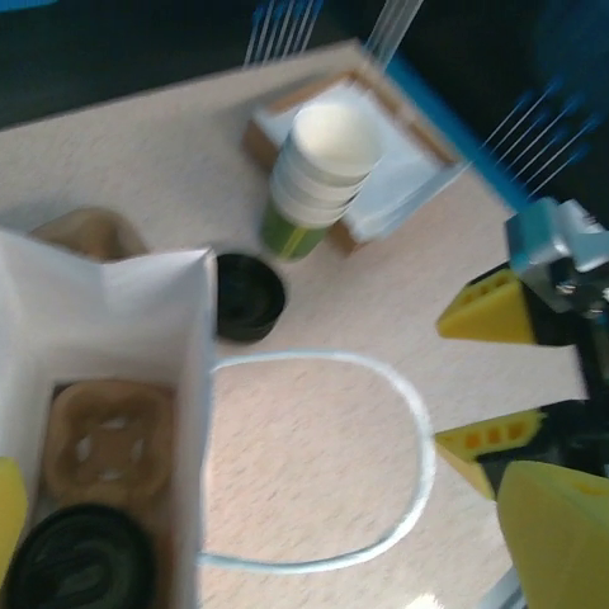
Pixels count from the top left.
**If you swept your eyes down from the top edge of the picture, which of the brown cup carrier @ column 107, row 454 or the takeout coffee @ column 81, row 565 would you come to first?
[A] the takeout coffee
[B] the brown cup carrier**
[B]

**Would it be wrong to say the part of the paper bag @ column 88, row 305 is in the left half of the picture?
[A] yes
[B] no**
[B]

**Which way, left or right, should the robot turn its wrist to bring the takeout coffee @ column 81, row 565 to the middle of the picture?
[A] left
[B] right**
[A]

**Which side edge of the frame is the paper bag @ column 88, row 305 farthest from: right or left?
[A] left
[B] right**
[B]

